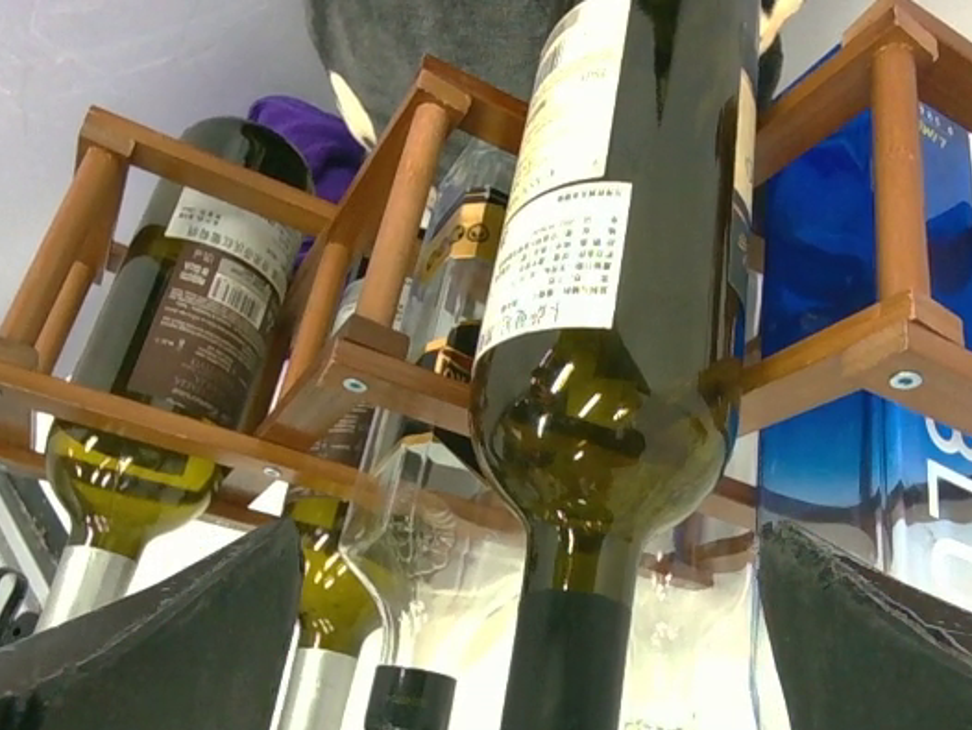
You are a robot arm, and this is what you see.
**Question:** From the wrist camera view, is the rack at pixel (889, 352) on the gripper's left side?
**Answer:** No

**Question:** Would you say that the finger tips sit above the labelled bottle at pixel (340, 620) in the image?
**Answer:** Yes.

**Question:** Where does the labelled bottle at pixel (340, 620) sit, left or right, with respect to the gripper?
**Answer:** For the labelled bottle at pixel (340, 620), it's left.

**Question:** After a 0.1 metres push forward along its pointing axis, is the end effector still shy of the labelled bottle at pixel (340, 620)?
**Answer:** No

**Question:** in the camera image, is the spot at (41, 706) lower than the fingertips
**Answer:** Yes.

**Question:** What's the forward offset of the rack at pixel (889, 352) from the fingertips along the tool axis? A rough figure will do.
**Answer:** About 6 centimetres along the axis.

